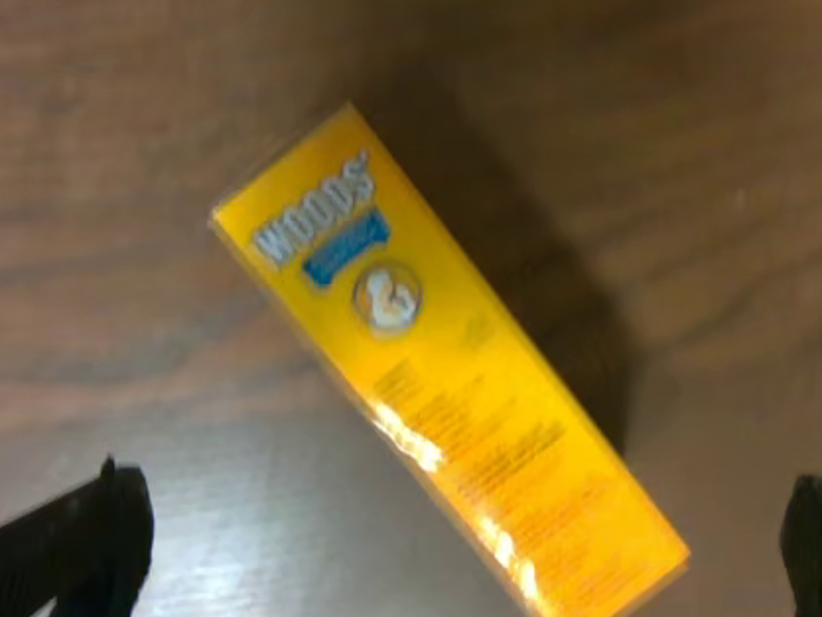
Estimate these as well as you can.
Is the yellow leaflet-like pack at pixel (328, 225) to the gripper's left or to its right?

The answer is left.

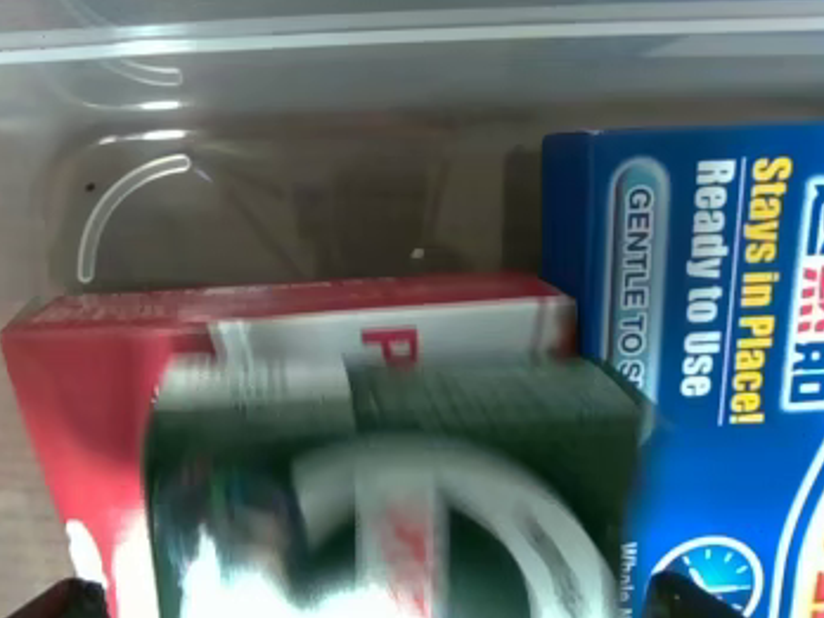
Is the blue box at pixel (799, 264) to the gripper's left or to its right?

The answer is right.

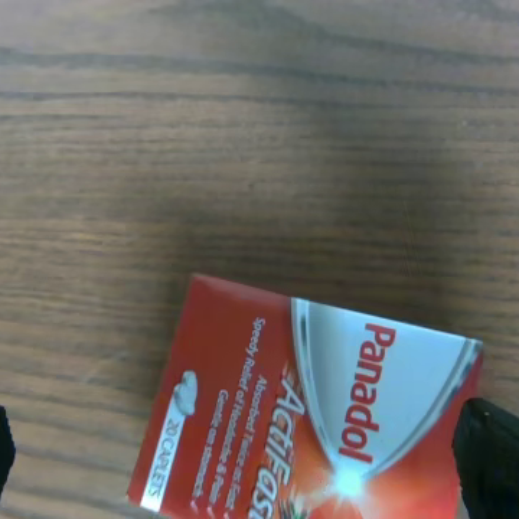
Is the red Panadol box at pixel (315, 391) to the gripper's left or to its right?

The answer is right.

